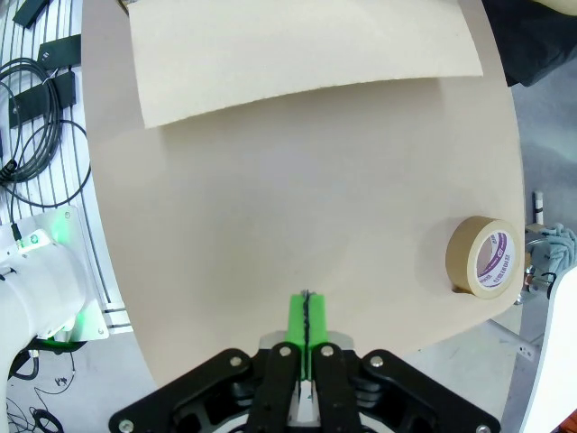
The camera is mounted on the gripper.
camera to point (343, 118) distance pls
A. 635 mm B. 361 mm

B. 361 mm

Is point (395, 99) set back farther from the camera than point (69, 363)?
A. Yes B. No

B. No

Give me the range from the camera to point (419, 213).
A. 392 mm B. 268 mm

A. 392 mm

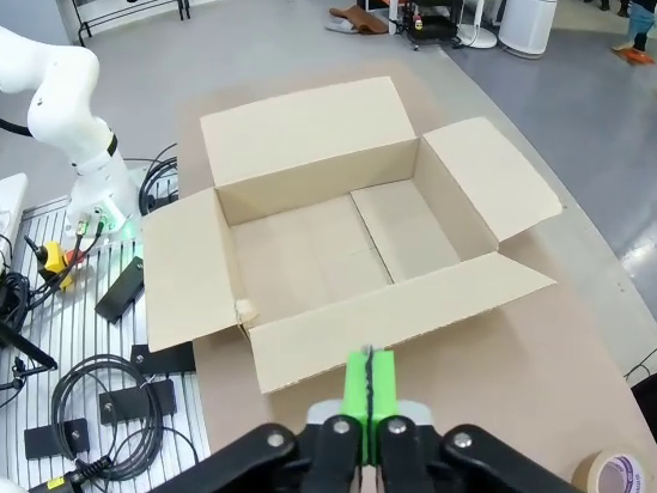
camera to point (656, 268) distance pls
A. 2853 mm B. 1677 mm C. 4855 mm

B. 1677 mm

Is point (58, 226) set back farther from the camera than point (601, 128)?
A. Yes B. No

B. No

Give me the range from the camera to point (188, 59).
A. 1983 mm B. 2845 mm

B. 2845 mm

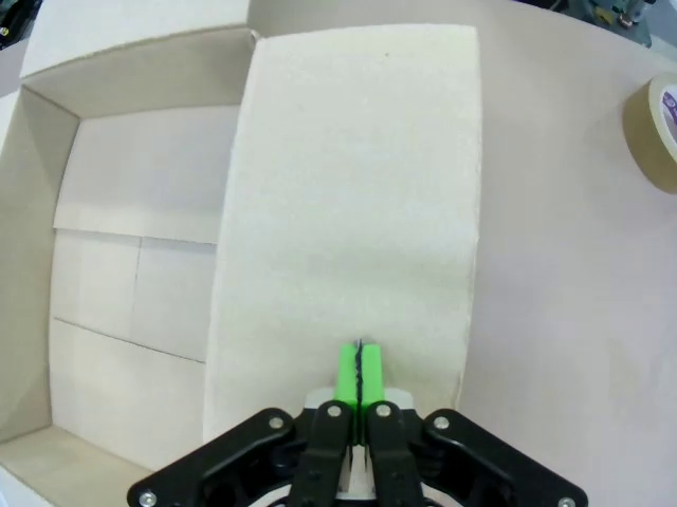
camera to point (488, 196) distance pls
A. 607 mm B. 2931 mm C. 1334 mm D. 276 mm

D. 276 mm

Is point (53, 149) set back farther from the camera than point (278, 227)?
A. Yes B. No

A. Yes

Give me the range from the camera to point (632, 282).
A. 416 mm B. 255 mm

B. 255 mm

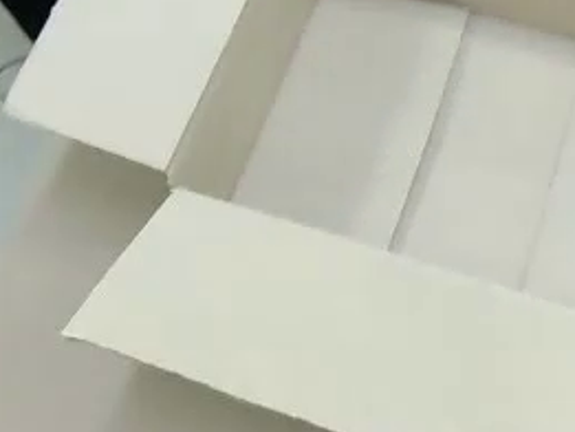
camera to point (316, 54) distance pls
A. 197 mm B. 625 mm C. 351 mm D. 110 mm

B. 625 mm

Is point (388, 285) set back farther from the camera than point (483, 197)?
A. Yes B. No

B. No

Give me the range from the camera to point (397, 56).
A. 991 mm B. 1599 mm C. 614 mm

C. 614 mm

